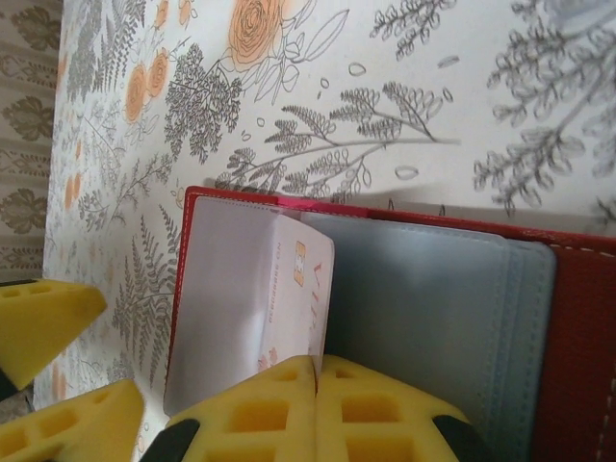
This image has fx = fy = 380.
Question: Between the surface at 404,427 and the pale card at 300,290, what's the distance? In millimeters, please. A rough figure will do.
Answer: ~49 mm

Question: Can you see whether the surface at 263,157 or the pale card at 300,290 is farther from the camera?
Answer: the surface at 263,157

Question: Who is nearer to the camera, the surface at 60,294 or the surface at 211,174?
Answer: the surface at 211,174

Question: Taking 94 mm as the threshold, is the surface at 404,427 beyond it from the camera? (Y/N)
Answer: N

